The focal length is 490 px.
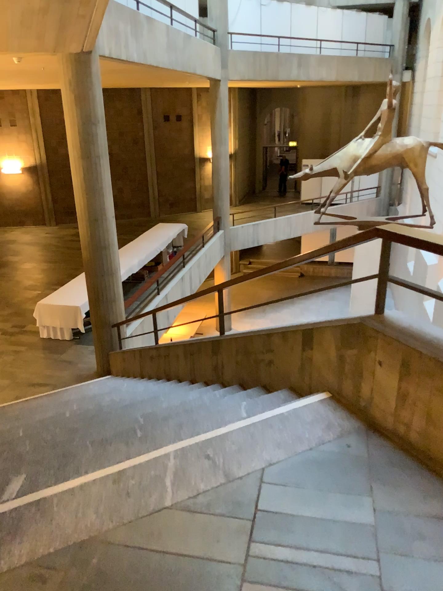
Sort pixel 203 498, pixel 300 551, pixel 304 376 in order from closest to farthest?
pixel 300 551
pixel 203 498
pixel 304 376

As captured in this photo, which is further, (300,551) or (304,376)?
(304,376)

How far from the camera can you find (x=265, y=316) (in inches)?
136

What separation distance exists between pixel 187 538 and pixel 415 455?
1.08 metres

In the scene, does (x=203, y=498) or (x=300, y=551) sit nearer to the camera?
(x=300, y=551)

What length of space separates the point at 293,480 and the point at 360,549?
0.41 meters

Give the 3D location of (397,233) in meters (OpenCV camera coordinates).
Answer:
(0.80, -0.25, 2.20)

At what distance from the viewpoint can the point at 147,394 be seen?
4062mm

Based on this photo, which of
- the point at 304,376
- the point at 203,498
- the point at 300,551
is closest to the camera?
the point at 300,551

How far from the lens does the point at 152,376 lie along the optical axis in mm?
4883

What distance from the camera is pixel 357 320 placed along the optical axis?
2410 mm

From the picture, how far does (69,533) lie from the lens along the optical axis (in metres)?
1.84

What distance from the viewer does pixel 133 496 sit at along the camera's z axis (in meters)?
2.01

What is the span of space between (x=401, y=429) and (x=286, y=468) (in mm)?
576

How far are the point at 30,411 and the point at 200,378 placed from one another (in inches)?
67.0

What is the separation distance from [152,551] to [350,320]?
139 cm

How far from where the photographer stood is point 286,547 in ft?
5.73

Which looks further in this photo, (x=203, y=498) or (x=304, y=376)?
(x=304, y=376)

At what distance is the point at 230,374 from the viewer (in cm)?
378

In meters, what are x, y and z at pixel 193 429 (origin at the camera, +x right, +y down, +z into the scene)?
(-0.14, 0.74, 2.56)

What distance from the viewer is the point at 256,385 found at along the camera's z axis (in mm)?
3461

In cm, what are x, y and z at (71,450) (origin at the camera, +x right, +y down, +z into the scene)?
(-86, 93, 282)

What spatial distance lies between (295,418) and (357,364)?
417mm
